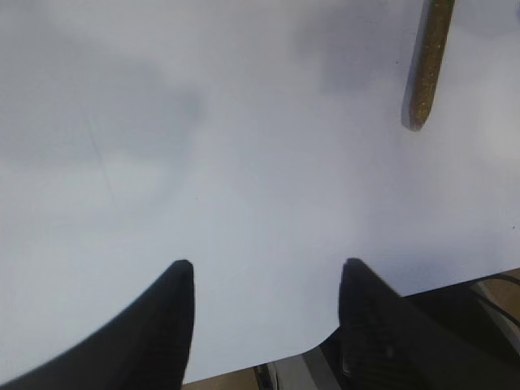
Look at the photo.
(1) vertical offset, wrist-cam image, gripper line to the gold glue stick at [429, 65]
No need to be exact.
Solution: About 2 in up.
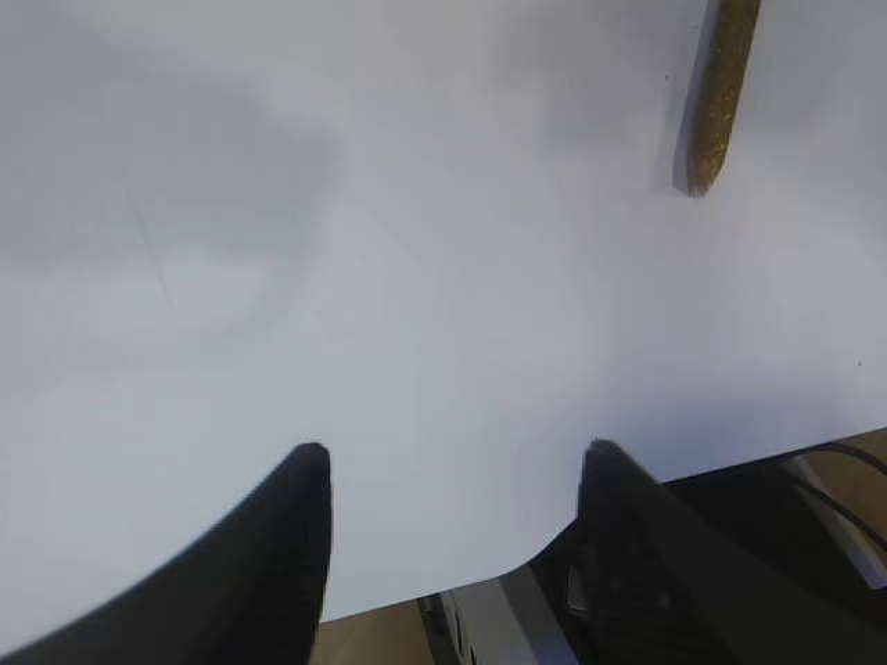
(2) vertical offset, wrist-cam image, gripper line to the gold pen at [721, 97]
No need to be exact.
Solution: About 2 in up.
